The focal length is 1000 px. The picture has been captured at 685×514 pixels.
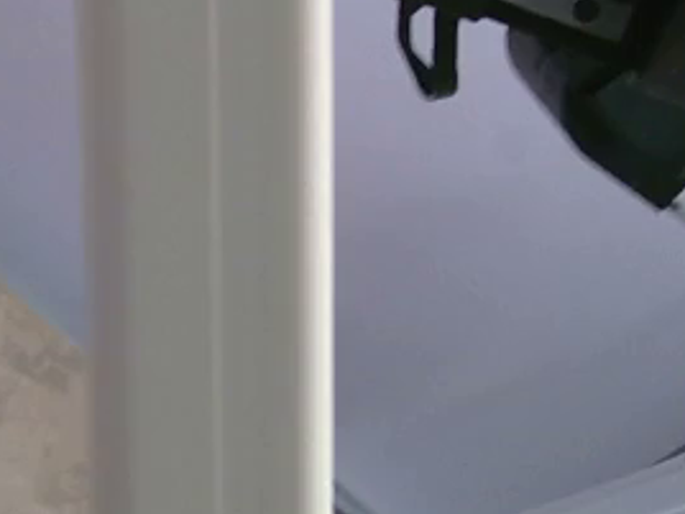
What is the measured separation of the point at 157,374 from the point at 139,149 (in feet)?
0.034

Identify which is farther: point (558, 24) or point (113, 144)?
point (558, 24)

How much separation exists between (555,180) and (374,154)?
5.22 inches

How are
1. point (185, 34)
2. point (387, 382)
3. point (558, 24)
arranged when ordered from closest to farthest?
1. point (185, 34)
2. point (558, 24)
3. point (387, 382)

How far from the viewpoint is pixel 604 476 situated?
0.860 meters

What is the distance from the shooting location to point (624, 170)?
340 mm

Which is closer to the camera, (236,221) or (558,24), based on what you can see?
(236,221)

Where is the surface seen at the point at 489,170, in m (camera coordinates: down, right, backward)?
(-0.064, 0.105, -0.750)

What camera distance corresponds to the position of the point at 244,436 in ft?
0.154

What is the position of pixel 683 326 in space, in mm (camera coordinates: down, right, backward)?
(52, 256, -804)

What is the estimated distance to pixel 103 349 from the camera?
0.153 feet

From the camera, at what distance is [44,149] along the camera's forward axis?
73.0cm

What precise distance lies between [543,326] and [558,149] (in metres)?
0.142

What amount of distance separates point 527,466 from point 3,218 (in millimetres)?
470

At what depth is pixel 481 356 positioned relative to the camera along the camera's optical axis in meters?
0.815

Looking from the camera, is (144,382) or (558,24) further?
(558,24)

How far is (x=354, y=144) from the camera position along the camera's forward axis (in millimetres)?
739

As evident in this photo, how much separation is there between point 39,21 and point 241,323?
702 mm

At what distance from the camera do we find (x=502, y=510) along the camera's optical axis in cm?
87.2

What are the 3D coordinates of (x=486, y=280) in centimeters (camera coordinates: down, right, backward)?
(1.7, 10.7, -78.7)

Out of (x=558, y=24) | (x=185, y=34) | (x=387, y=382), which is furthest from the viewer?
(x=387, y=382)

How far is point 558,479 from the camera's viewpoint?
860mm
